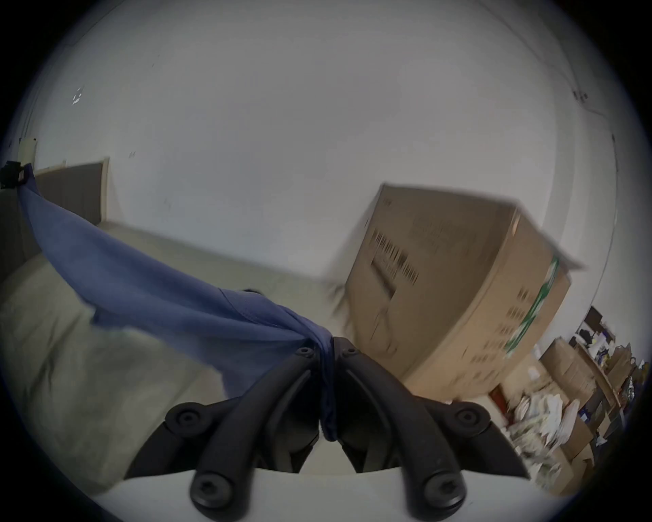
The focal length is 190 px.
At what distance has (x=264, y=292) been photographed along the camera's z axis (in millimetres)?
638

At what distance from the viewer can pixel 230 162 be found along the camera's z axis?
2.143ft

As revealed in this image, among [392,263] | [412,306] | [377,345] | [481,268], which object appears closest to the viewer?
[481,268]

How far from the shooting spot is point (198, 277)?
0.571 metres

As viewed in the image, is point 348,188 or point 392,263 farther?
point 348,188

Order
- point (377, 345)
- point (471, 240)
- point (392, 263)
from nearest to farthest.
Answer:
point (471, 240) → point (377, 345) → point (392, 263)

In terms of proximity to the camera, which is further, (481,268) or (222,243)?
(222,243)

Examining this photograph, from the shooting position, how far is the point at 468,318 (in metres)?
0.234

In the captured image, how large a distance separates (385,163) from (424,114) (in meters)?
0.313

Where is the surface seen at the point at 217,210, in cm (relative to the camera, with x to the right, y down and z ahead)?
(-46.3, -21.7, 72.5)

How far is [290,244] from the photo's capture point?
810mm

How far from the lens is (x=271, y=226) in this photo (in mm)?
774

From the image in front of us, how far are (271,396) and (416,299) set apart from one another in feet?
1.198

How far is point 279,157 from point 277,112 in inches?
7.42

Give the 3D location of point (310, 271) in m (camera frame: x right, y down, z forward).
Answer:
(-0.070, 0.044, 0.862)

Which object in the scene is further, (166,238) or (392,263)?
(166,238)

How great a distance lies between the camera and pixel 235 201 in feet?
2.356

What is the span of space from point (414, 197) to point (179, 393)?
2.300 ft

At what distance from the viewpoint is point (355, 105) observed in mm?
592

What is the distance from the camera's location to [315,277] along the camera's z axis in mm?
861

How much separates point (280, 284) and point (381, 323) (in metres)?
0.408

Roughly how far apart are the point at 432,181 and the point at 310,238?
0.600 m

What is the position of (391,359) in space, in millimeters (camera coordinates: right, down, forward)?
(143, 214, 370)
